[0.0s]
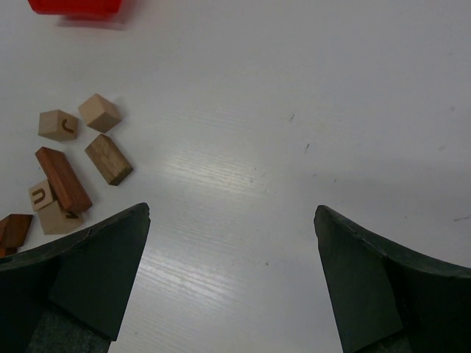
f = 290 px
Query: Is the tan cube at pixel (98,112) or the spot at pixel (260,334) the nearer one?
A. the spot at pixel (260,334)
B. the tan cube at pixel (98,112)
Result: A.
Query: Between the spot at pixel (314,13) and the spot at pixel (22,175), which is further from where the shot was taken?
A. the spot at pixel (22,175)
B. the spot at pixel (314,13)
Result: A.
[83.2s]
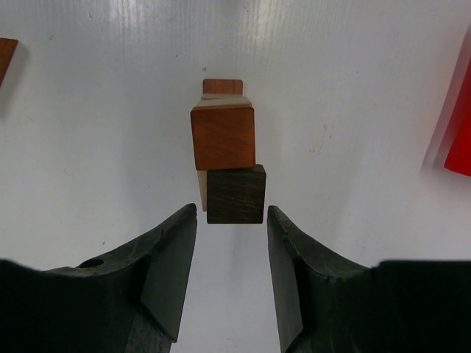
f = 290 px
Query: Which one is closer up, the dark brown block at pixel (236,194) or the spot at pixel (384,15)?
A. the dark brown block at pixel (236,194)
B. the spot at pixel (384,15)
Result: A.
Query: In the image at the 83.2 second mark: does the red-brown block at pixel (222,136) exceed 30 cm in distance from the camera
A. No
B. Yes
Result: A.
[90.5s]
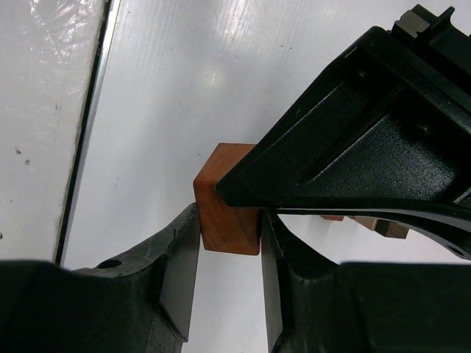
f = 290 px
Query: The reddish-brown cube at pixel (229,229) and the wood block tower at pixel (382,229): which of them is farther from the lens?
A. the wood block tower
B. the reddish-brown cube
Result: A.
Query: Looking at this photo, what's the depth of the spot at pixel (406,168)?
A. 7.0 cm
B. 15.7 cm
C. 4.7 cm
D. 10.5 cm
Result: D.
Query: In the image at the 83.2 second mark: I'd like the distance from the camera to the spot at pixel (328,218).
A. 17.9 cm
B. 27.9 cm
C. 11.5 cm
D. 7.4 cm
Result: B.
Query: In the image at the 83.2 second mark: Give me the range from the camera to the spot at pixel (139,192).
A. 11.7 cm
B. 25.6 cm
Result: B.
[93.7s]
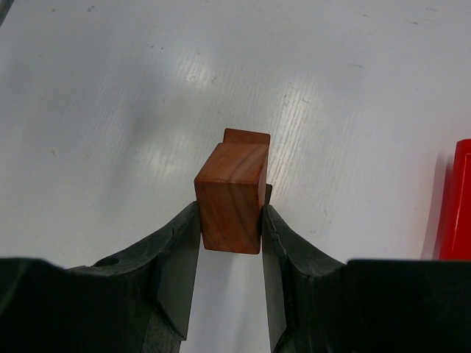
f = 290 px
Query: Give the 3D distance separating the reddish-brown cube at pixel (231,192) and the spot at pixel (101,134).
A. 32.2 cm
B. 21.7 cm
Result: B.
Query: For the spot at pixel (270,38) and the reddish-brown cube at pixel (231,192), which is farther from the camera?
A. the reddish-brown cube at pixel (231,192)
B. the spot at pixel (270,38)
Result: B.
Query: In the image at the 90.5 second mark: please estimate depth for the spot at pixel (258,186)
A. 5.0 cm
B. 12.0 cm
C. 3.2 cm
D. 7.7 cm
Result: B.
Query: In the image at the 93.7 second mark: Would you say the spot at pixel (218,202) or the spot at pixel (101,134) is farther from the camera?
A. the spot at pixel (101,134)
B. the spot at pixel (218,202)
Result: A.
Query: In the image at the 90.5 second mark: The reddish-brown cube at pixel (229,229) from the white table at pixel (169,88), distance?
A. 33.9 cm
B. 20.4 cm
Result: B.
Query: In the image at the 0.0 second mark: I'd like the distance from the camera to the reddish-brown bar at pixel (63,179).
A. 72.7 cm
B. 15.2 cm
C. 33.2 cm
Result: C.
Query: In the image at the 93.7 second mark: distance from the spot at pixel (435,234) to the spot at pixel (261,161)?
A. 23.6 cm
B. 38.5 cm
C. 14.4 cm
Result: A.
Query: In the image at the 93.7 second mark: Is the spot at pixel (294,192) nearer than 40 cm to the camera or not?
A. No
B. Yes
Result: B.
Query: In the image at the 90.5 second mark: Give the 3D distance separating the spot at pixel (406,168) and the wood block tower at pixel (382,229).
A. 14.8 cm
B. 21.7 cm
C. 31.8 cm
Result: B.
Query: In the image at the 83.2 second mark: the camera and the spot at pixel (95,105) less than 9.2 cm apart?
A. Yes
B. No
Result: B.
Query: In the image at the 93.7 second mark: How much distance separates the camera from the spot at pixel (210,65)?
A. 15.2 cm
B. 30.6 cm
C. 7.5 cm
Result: B.
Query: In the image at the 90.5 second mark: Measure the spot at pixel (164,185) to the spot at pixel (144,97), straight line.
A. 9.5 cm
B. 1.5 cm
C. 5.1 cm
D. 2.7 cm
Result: A.
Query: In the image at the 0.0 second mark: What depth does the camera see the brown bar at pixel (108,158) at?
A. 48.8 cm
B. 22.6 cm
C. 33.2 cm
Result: C.
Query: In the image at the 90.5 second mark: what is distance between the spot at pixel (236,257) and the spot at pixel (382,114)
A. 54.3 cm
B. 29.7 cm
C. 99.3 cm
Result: B.
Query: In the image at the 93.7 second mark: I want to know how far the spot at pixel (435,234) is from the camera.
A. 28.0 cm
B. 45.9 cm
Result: A.
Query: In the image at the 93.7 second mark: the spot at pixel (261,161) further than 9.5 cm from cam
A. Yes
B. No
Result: A.
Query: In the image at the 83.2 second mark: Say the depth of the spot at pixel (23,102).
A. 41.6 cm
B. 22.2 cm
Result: B.
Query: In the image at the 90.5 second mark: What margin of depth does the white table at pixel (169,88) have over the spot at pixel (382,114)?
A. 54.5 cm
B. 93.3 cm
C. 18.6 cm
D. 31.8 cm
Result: C.
